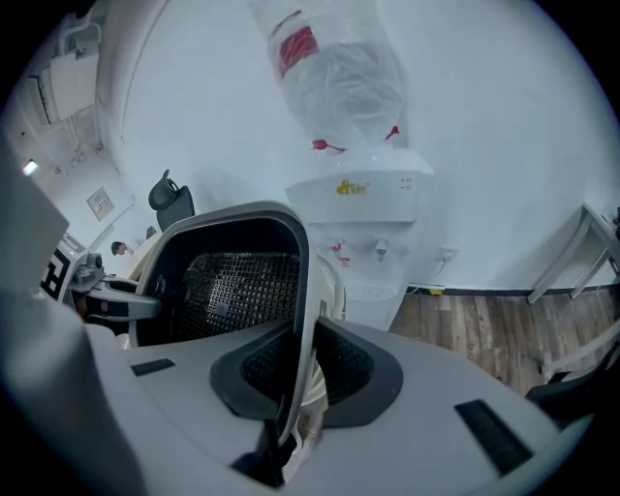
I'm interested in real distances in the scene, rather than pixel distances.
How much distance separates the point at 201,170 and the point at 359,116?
1.03 metres

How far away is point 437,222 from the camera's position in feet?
1.56

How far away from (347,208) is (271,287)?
227 mm

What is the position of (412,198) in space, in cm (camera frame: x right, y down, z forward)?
(19.0, -8.8, 23.2)

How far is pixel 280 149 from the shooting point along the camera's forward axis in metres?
0.54

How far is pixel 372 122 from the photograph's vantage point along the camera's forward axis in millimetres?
224

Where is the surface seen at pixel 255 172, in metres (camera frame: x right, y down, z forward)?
(-0.271, -0.361, 0.659)

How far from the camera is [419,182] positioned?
208mm

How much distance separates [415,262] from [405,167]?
25.4cm

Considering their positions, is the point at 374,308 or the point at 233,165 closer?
the point at 374,308

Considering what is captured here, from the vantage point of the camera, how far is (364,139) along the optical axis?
259mm

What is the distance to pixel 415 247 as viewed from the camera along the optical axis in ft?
1.03

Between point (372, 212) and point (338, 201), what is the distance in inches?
2.92

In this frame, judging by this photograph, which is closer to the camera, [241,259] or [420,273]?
[241,259]

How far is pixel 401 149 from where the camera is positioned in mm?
279

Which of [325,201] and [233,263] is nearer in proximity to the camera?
[233,263]

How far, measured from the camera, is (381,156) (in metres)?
0.27

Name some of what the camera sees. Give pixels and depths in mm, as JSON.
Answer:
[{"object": "container", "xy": [232, 281], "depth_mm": 158}]
